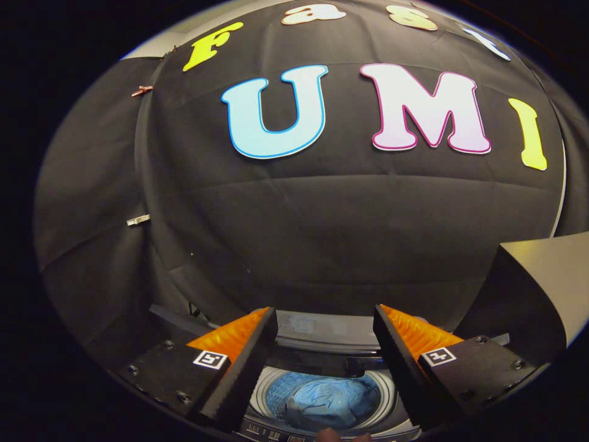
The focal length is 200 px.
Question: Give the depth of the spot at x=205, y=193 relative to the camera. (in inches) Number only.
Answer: 24.9

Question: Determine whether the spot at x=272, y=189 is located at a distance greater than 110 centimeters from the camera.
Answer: No

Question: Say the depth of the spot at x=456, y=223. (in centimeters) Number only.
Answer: 43.2

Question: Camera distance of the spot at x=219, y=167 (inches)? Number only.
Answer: 23.1

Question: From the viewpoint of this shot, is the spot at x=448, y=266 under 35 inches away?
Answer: Yes

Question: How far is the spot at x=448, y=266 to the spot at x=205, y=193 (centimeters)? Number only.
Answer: 84.0

